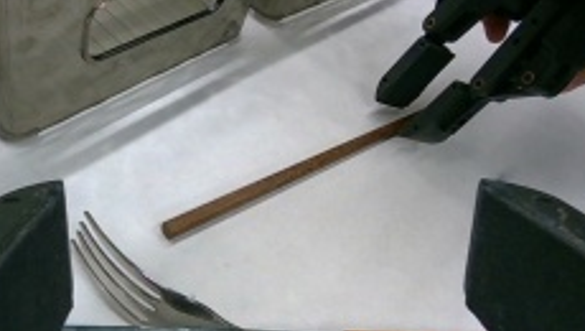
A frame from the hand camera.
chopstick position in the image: (286,176)
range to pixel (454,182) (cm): 29.6
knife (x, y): can't see any knife
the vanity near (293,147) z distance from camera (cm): vanity not visible
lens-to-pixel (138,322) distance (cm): 18.8
